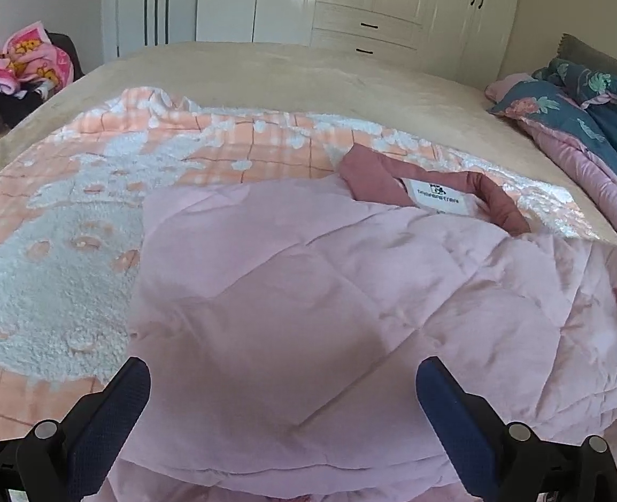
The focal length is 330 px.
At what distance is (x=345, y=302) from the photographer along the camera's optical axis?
154 millimetres

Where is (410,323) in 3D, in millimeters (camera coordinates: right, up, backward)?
(49, -34, -149)

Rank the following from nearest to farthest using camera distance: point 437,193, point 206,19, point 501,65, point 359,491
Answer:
point 359,491 < point 437,193 < point 206,19 < point 501,65

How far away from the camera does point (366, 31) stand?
1.944 meters

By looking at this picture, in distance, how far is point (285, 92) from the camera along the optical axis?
63.2cm

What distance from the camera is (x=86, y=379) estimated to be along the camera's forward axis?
161 mm

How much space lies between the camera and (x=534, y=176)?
59.9 centimetres

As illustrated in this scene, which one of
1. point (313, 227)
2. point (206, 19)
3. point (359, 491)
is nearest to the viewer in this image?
point (359, 491)

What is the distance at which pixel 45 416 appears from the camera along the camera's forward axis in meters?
0.133

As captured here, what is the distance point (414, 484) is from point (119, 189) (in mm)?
349

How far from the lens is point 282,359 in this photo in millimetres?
131

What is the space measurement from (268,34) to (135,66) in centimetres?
152.8

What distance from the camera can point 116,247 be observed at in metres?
0.243

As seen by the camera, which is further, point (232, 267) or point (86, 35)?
point (86, 35)

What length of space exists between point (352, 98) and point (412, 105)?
0.587ft

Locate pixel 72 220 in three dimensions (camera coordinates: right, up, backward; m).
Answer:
(-0.220, 0.032, -0.251)

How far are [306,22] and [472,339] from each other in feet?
7.796

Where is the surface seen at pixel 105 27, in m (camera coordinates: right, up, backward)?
(-1.742, 2.055, -2.013)

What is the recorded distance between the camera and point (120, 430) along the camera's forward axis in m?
0.072

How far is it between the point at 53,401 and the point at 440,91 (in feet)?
4.288

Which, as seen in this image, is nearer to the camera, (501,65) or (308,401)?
(308,401)

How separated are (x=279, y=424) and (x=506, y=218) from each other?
330 millimetres

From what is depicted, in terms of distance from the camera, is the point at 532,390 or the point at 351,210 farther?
the point at 351,210
